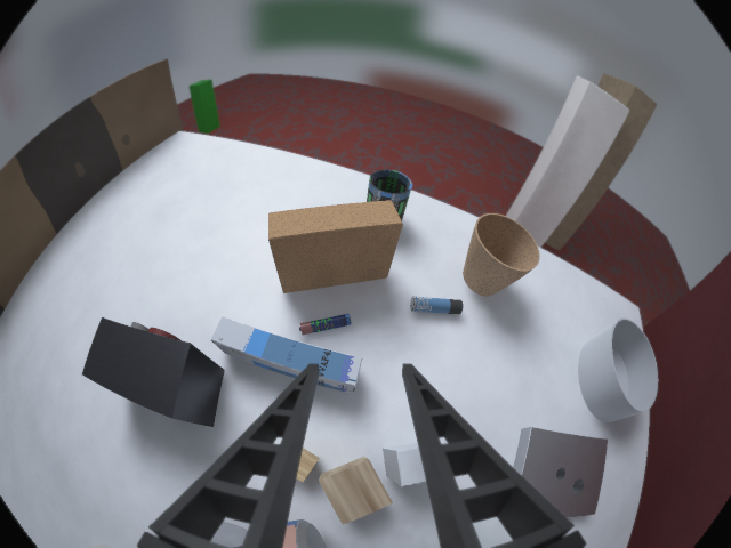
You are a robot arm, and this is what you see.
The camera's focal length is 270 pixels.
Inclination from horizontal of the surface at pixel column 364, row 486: 0°
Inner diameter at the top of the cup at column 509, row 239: 7.1 centimetres
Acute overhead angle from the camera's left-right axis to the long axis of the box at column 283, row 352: 12°
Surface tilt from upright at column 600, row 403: 1°
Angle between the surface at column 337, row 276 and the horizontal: 90°
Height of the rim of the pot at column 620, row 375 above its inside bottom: 5.0 centimetres
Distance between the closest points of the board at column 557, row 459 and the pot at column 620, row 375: 2.4 centimetres
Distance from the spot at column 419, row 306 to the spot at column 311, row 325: 9.9 centimetres
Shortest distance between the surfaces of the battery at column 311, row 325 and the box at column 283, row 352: 1.6 centimetres
